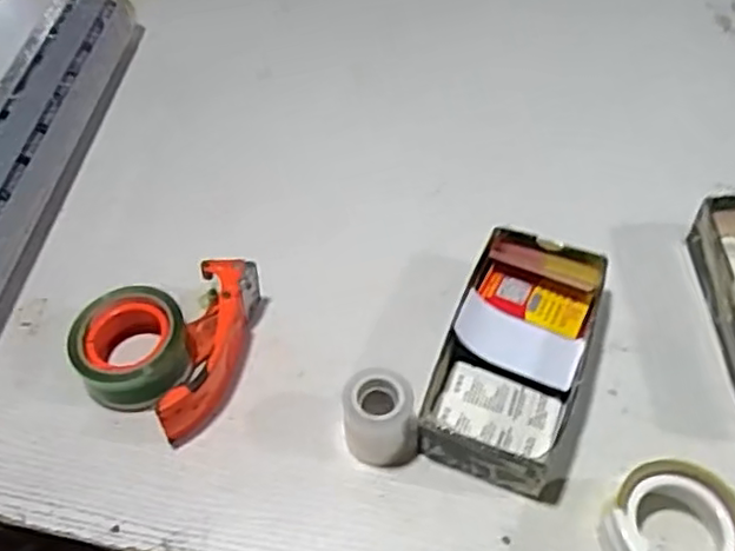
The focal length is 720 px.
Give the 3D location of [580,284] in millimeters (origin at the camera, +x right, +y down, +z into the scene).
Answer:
(182, 7, 629)

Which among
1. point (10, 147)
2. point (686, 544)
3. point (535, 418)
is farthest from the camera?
point (10, 147)

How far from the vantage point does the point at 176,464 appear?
1.885 feet

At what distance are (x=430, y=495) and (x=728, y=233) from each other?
382 mm

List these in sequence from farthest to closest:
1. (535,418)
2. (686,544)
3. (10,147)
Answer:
(10,147) → (535,418) → (686,544)

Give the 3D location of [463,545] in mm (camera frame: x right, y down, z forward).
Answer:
(69, 196, 534)

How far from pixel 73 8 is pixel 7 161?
0.884 ft

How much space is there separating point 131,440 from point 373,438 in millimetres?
204

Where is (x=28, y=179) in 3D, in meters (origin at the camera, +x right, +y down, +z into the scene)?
(-0.328, -0.093, 0.679)

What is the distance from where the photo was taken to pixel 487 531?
21.24 inches

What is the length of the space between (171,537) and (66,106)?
462mm

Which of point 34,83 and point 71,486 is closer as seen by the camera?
point 71,486

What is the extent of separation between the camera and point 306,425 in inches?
23.33

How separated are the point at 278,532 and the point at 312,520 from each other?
0.027 m

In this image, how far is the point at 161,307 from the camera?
61.8 centimetres

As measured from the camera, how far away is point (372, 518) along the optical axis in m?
0.550

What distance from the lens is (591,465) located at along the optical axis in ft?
1.870

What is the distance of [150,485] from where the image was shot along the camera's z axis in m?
0.564

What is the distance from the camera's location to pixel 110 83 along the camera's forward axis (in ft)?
2.684

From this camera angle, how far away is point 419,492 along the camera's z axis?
55.9cm

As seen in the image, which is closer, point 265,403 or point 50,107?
point 265,403

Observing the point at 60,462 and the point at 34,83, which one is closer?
the point at 60,462

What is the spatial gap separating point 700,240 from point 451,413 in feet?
0.971
